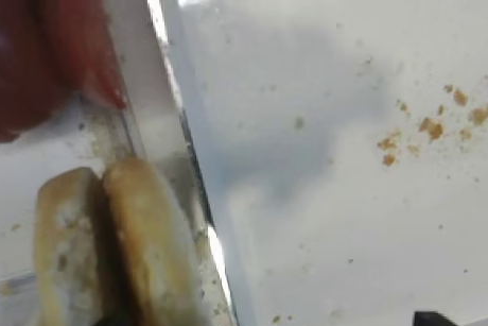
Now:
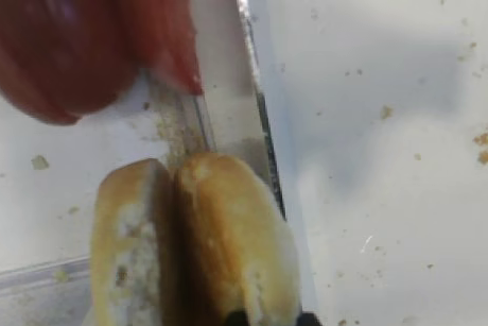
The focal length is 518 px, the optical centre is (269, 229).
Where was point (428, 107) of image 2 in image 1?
[335, 118]
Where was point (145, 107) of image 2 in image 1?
[80, 128]
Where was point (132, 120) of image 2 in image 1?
[68, 140]
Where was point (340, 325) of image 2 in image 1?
[274, 321]
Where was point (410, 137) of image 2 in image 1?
[322, 144]
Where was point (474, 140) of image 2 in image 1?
[378, 145]
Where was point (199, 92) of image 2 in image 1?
[123, 106]
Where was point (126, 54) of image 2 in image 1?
[56, 76]
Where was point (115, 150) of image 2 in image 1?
[52, 168]
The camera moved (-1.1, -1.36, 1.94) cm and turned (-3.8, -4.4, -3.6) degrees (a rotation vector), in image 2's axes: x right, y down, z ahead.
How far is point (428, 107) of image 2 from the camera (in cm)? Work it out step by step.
Match in image 1: (335, 118)
Lens distortion: small
Without the rotation = (335, 118) rotated by (3.8, 4.4, 3.6) degrees = (386, 86)
Parallax in x = 386 - 428 = -42 px
Pixels from centre = 386 - 269 = 117 px
Depth = (focal length × move right - pixels from centre × move ahead) / parallax = (518 × (-1.1) - 117 × 1.94) / (-42) = (-569.8 - 226.98) / (-42) = -796.78 / (-42) = 19.0 cm
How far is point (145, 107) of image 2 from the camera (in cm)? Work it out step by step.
Match in image 1: (80, 128)
Lens distortion: small
Without the rotation = (80, 128) rotated by (3.8, 4.4, 3.6) degrees = (129, 84)
Parallax in y = 84 - 107 = -23 px
Pixels from centre = 84 - 229 = -145 px
Depth = (focal length × move down - pixels from centre × move ahead) / parallax = (518 × (-1.36) - (-145) × 1.94) / (-23) = (-704.48 - (-281.3)) / (-23) = -423.18 / (-23) = 18.4 cm
